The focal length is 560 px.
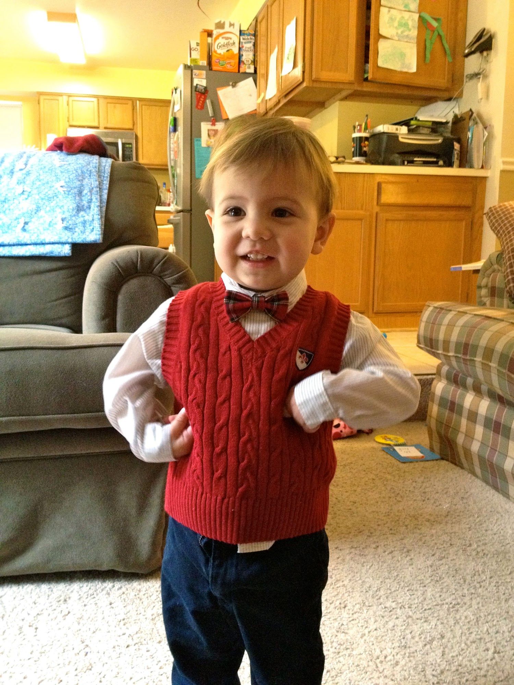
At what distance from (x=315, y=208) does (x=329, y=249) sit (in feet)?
7.85

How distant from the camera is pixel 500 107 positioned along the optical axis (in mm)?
2811

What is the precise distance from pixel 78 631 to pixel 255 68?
381 centimetres

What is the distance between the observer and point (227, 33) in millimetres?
3807

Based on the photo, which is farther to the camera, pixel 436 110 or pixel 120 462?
pixel 436 110

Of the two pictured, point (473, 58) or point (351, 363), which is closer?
point (351, 363)

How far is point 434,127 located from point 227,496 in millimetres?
2917

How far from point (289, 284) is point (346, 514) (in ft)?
3.21

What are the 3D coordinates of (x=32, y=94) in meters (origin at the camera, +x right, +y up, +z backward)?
(-2.63, 2.90, -6.61)

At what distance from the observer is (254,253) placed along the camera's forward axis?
2.04 ft

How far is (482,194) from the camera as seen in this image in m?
3.04

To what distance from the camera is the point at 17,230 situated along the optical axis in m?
1.62

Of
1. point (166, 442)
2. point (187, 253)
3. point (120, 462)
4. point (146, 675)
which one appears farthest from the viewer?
point (187, 253)

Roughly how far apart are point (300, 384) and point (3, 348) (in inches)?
28.2

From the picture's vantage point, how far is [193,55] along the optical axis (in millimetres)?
4062

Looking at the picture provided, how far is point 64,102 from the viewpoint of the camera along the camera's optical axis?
649 cm

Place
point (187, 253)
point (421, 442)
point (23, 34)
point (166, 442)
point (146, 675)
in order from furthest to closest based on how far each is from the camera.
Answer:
1. point (23, 34)
2. point (187, 253)
3. point (421, 442)
4. point (146, 675)
5. point (166, 442)

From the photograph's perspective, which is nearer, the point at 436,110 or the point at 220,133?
the point at 220,133

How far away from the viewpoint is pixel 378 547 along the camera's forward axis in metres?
1.31

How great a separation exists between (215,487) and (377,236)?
2.64 m

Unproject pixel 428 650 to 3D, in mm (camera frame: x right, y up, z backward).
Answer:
(297, -534, -978)

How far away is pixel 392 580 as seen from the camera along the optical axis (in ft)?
3.88

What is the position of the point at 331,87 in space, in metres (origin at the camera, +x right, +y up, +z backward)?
(0.41, 1.38, -3.06)
